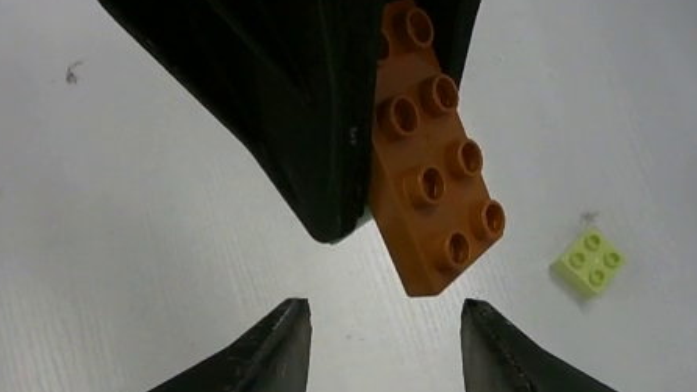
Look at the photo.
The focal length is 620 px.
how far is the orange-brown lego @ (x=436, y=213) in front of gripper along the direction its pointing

For the fingertips to be even with the orange-brown lego @ (x=436, y=213), the arm must advance 1.2 centimetres.

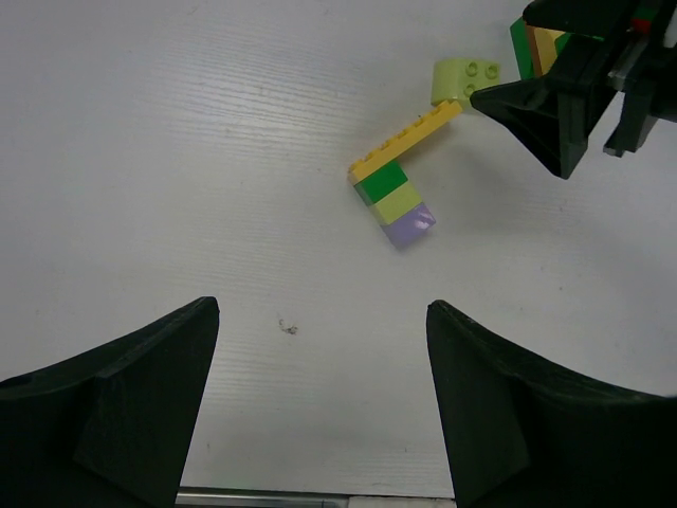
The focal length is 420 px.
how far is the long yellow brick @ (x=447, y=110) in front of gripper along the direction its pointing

For the fingertips to be even with the long yellow brick @ (x=447, y=110), the arm must advance 19.5 centimetres.

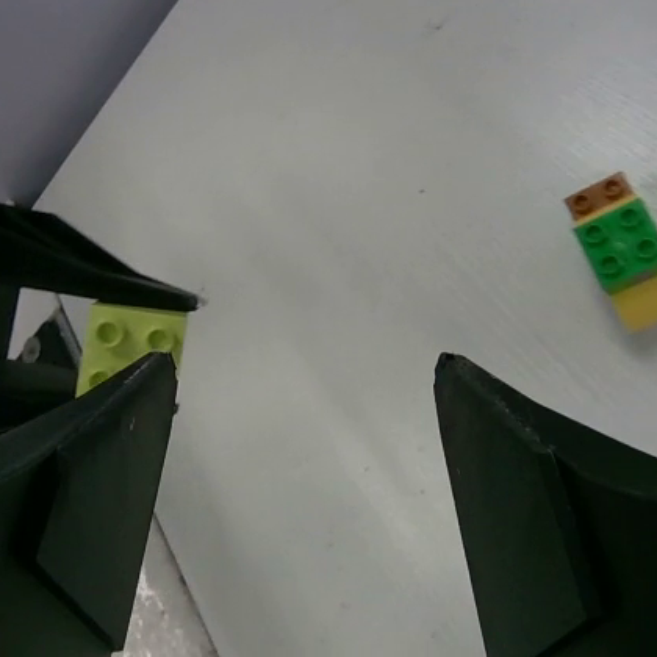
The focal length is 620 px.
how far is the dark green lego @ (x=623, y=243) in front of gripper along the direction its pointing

For the fingertips to be even with the dark green lego @ (x=623, y=243), the arm must advance 10.9 centimetres.

